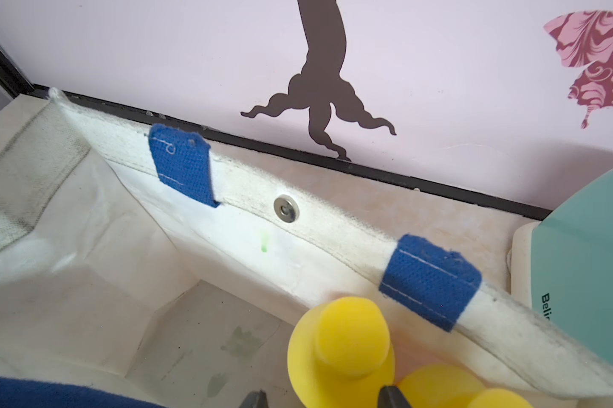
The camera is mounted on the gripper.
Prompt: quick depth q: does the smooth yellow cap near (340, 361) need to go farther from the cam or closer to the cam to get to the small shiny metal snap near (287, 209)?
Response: Farther

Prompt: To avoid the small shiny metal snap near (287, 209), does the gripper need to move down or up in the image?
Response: Down

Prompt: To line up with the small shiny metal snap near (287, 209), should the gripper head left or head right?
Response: Left

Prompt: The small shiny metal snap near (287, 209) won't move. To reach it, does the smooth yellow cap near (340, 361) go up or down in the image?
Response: Up

